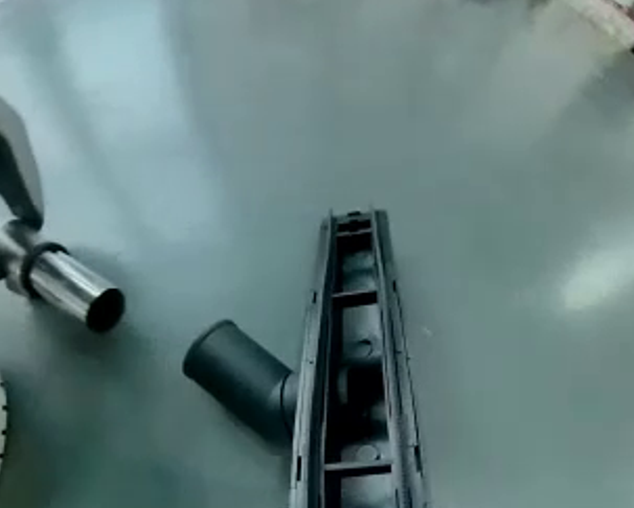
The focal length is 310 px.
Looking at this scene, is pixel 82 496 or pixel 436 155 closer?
pixel 82 496

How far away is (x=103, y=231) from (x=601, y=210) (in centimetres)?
52.1

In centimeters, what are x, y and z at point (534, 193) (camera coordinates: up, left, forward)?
(8.0, -22.9, 30.7)

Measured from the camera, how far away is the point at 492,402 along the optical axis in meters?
0.175

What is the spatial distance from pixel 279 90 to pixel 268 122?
0.065 m

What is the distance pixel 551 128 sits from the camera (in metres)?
0.405

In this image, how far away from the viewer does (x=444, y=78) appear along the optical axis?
43.5 centimetres

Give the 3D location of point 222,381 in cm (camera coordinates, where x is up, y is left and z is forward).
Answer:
(-5.2, 4.2, 12.7)

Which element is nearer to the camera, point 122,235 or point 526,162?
point 122,235

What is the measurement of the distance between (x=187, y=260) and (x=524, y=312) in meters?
0.262

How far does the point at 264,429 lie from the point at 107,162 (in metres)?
0.307

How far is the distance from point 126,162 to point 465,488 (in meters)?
0.390

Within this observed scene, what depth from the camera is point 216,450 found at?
15.7cm

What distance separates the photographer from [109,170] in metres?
0.293

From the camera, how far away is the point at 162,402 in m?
0.173

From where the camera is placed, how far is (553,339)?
8.05 inches

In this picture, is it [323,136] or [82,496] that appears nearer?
[82,496]

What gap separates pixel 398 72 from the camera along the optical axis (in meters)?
0.425

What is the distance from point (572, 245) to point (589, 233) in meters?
0.045

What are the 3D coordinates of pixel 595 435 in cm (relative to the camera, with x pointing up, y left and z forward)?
(-12.4, -21.3, 15.6)

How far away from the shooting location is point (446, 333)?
8.07 inches
